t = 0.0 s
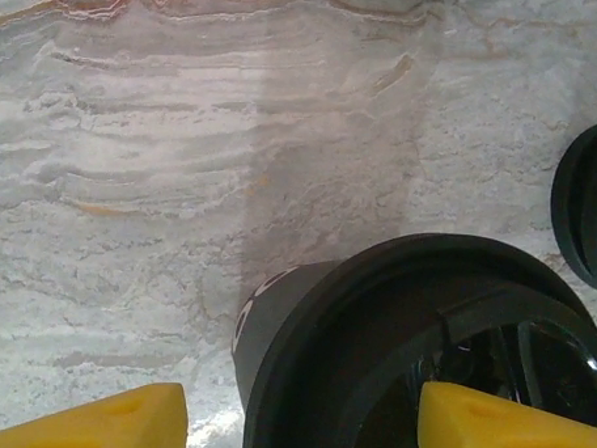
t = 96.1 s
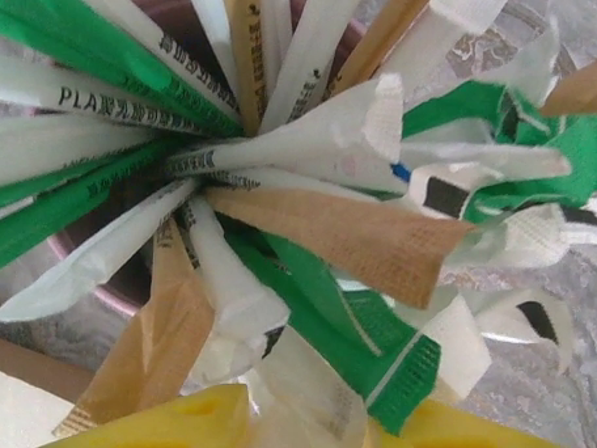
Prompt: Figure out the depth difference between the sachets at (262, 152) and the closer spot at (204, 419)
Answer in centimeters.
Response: 2.7 cm

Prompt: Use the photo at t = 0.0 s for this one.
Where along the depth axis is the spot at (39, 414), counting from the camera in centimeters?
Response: 18.7 cm

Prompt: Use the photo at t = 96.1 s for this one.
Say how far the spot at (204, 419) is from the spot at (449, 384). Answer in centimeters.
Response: 3.9 cm

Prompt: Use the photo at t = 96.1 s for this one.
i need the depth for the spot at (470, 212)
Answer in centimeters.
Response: 8.6 cm

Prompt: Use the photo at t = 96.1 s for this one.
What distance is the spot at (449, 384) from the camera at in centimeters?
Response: 8.3 cm

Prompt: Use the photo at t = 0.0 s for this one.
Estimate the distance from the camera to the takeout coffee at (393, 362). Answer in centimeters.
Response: 9.1 cm

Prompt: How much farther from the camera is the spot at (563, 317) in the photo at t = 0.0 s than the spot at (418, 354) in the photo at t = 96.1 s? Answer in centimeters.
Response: 3.5 cm

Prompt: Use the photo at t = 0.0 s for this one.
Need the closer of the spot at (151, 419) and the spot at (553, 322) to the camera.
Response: The spot at (151, 419)

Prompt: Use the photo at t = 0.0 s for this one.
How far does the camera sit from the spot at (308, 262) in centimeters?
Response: 21.7 cm

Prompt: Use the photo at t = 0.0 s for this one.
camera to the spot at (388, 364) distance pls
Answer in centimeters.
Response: 9.0 cm

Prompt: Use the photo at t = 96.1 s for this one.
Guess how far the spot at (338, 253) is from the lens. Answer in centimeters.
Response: 7.6 cm

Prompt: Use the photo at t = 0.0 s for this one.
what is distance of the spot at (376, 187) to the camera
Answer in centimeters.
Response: 22.6 cm

